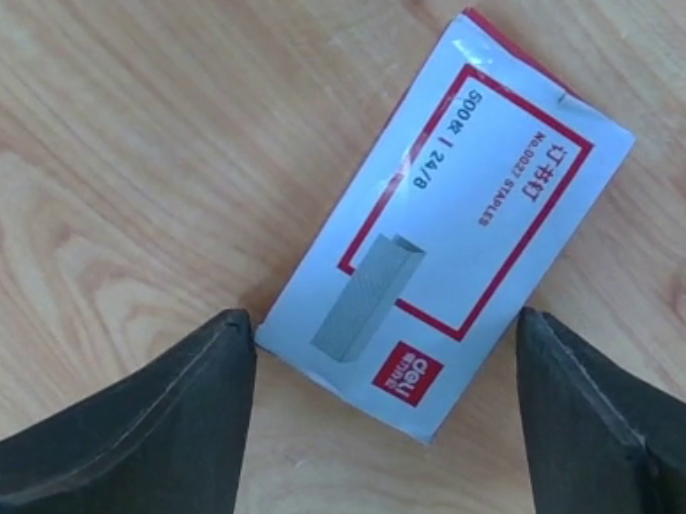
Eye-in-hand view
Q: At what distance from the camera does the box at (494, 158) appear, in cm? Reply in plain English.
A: The z-distance from the camera to the box at (494, 158) is 13.4 centimetres.
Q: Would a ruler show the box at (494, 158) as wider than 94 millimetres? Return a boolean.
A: False
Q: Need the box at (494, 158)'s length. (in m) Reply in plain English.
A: The overall length of the box at (494, 158) works out to 0.071 metres.
